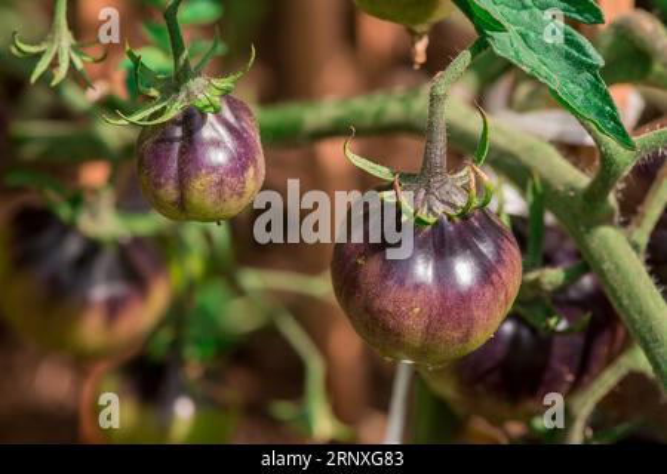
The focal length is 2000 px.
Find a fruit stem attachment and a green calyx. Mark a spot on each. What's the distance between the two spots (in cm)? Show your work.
Fruit stem attachment: at (437, 111), depth ≈ 46.6 cm
Green calyx: at (435, 185), depth ≈ 47.5 cm
Offset across the image ≈ 1.7 cm
Depth offset = 47.5 - 46.6 = 0.9 cm
Distance = √(offset across the image² + depth offset²) = √(1.7² + 0.9²) = 1.9 cm
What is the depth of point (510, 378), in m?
0.585
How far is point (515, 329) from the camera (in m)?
0.584
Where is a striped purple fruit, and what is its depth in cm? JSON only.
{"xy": [430, 289], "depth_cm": 46.5}
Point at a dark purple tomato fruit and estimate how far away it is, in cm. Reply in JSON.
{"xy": [535, 350], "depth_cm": 58.4}
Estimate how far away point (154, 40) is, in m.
0.643
